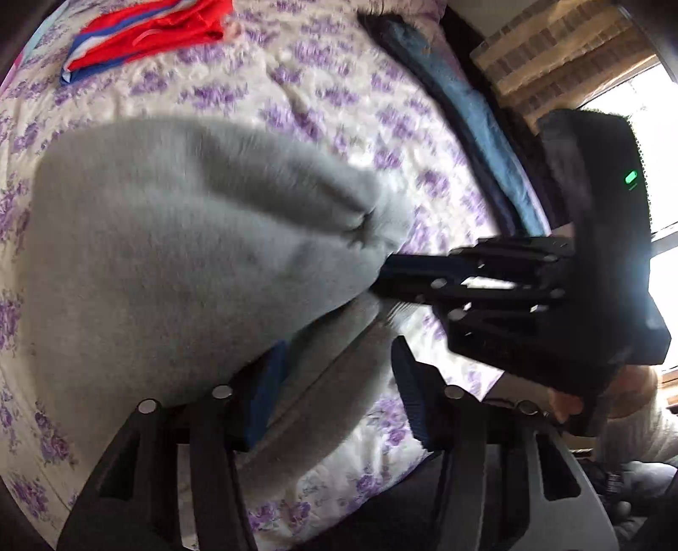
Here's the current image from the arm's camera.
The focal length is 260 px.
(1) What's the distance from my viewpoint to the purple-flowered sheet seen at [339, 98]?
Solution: Seen from the camera, the purple-flowered sheet seen at [339, 98] lies at a depth of 10.3 in.
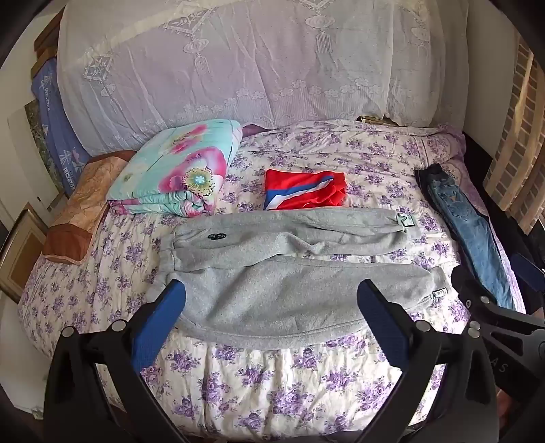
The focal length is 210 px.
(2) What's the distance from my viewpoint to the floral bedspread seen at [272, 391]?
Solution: Seen from the camera, the floral bedspread seen at [272, 391] lies at a depth of 11.3 in.
